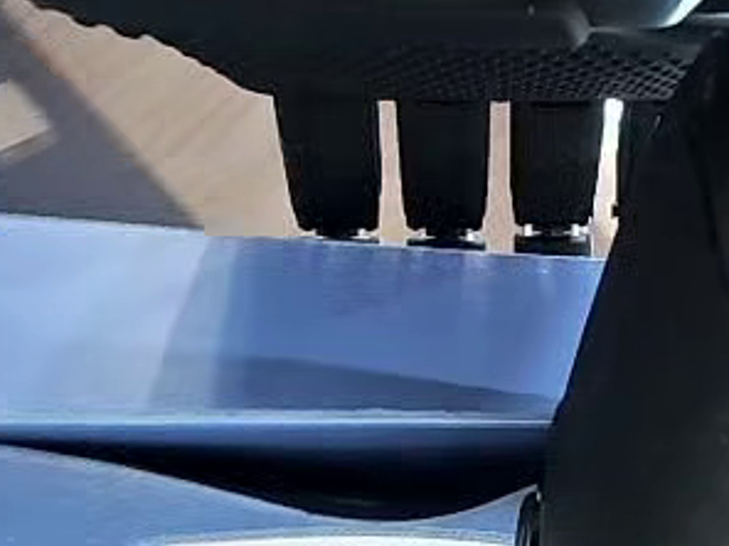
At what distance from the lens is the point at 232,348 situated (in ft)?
0.362

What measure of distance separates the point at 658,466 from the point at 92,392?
0.244 feet

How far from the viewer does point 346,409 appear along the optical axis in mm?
100

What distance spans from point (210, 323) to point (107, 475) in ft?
0.075

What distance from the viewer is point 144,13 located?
0.247ft

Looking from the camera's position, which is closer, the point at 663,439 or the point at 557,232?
the point at 663,439

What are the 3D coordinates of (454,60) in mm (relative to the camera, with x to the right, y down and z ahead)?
(12, -28, 95)

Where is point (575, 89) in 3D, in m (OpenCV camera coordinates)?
(0.031, -0.027, 0.104)

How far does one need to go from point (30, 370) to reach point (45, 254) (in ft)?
0.071

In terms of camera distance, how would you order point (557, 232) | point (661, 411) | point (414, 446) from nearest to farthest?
point (661, 411) < point (414, 446) < point (557, 232)

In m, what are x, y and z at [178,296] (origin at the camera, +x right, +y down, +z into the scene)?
(-0.026, 0.003, 0.118)

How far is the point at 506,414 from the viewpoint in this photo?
0.319 ft

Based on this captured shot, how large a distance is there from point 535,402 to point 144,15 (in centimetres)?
6.4

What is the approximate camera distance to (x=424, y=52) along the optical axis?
0.303 ft

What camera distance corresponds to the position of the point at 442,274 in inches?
4.69

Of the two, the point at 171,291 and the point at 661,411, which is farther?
the point at 171,291

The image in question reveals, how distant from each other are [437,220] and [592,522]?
0.262ft

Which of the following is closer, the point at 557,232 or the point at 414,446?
the point at 414,446

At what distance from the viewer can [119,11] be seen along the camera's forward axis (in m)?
0.075

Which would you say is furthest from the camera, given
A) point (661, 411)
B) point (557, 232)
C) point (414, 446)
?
point (557, 232)

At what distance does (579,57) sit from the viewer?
93 mm

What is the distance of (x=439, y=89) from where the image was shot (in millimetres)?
106
